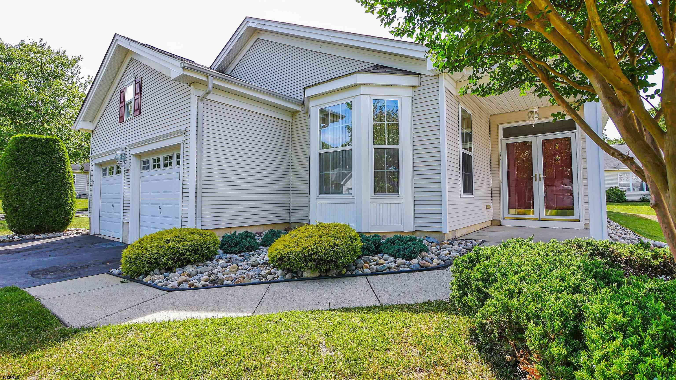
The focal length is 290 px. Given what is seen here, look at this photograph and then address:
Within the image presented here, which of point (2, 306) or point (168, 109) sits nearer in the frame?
point (2, 306)

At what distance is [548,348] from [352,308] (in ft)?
5.86

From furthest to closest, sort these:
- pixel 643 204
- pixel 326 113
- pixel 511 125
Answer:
1. pixel 643 204
2. pixel 511 125
3. pixel 326 113

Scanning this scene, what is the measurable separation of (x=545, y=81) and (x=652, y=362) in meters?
2.09

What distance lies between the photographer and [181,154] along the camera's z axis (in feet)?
21.3

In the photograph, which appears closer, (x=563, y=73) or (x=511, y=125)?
(x=563, y=73)

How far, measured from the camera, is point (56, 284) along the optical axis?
4191 mm

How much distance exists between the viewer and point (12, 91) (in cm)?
1509

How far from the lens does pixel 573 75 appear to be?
3.14m

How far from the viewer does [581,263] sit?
2367 mm

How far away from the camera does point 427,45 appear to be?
10.0ft

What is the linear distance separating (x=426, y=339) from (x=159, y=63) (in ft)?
25.2

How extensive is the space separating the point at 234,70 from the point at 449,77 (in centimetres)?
752

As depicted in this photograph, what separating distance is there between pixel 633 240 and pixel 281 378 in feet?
25.5

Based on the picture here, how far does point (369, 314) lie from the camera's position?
276 cm

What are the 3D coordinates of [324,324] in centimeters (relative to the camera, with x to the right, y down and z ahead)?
(-12, 118, 255)

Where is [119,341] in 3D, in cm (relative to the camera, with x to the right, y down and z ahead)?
(-178, 123, 236)

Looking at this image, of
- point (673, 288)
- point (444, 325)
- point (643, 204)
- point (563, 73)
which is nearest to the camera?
point (673, 288)

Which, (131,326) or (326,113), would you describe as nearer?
(131,326)

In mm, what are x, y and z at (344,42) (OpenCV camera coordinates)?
(167, -3560, 7004)

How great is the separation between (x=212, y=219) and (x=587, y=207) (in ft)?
31.8

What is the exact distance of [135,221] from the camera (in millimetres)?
7840

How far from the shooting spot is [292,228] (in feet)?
26.5
